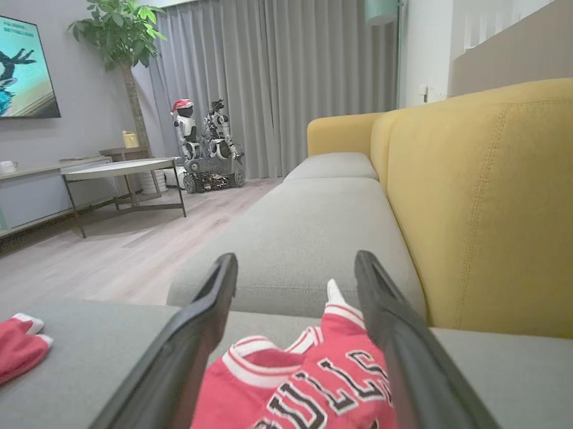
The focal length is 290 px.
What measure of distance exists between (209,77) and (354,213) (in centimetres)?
348.8

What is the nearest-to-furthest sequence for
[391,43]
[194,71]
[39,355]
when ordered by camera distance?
1. [39,355]
2. [391,43]
3. [194,71]

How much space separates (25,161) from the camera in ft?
7.614

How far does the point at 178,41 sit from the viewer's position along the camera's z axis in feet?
12.233

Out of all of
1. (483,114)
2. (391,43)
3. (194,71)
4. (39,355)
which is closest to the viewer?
(39,355)

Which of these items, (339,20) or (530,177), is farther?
(339,20)

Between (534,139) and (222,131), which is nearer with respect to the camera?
(534,139)

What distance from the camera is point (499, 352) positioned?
1.062ft

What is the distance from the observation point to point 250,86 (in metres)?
3.673

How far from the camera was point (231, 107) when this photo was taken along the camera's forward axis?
148.97 inches

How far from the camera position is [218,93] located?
3.776m

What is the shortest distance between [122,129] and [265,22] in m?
2.004

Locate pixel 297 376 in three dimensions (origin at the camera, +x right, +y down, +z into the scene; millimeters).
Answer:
(10, 145, 251)

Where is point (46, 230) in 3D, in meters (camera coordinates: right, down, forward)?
(-1.973, 0.135, 2.403)

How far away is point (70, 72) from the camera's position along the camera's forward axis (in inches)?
109.03

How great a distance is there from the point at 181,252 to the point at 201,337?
1.715m

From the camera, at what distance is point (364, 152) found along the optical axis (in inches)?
105.47

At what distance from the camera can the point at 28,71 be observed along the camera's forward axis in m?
2.335

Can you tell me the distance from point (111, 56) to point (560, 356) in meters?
3.889

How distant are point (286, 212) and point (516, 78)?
32.06 inches

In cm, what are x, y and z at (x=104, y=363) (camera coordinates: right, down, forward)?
(-22.8, 18.6, 35.2)

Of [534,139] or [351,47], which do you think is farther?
[351,47]

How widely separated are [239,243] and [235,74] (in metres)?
3.444
